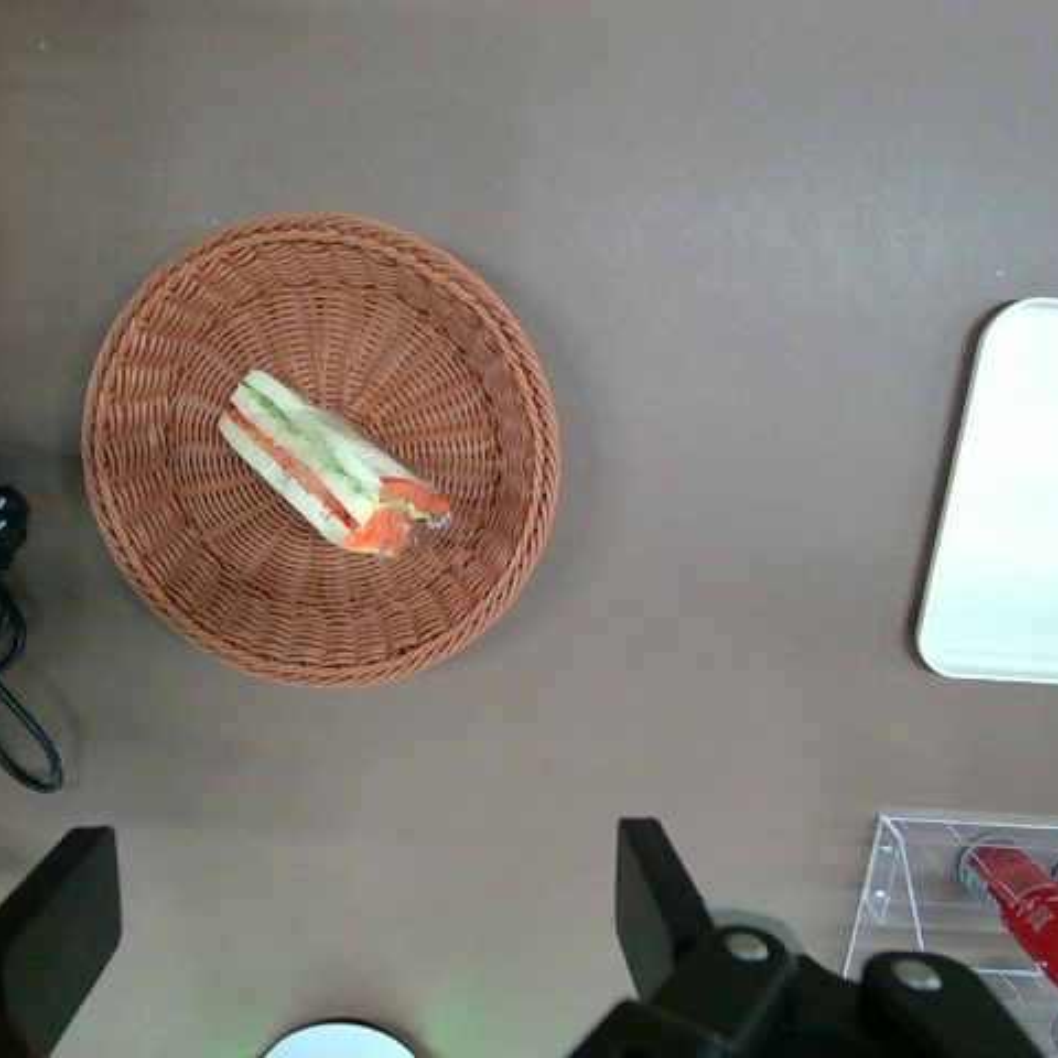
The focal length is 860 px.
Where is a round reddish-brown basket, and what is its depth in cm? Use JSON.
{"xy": [364, 318], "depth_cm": 54.3}
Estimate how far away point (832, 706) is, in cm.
62.6
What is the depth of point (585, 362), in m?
0.561
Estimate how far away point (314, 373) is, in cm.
54.9
